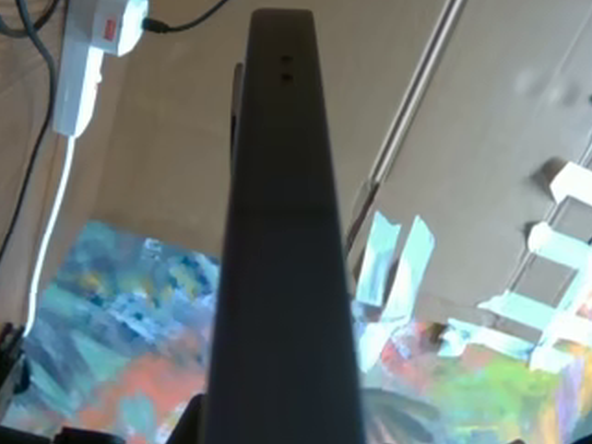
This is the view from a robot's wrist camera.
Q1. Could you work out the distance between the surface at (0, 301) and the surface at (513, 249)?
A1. 88.9 cm

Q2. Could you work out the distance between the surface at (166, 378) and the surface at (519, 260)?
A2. 71.7 cm

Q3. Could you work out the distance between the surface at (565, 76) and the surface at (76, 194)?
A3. 76.7 cm

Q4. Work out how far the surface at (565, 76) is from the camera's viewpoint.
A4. 97.9 cm

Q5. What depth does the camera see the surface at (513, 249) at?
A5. 112.8 cm

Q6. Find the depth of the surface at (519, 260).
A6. 114.0 cm

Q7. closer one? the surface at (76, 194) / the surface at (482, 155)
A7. The surface at (76, 194)

